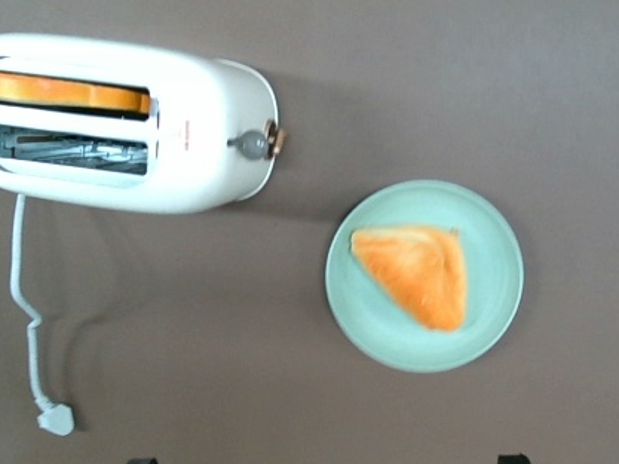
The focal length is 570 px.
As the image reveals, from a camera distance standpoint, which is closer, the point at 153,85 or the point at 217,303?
the point at 153,85

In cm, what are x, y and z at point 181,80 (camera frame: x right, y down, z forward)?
(-9.4, -11.3, 44.5)

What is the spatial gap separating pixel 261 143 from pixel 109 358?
36.7cm

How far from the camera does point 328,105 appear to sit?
1.914ft

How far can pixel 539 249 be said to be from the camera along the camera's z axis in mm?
563

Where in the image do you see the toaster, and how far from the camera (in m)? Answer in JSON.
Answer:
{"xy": [113, 123], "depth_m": 0.466}

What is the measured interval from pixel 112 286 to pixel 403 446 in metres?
0.376

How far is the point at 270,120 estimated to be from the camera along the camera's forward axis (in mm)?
558

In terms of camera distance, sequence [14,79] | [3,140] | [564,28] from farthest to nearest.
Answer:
1. [564,28]
2. [3,140]
3. [14,79]

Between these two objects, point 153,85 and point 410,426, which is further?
point 410,426

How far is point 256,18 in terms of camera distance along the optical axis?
22.98 inches

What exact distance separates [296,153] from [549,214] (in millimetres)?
266

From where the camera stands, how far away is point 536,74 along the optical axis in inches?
21.10

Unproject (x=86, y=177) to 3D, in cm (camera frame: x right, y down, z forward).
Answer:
(-17.6, -4.3, 47.8)

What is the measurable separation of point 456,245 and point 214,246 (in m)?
0.260

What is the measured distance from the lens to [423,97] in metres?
0.562

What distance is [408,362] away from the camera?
0.596 m

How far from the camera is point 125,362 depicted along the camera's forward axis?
26.91 inches
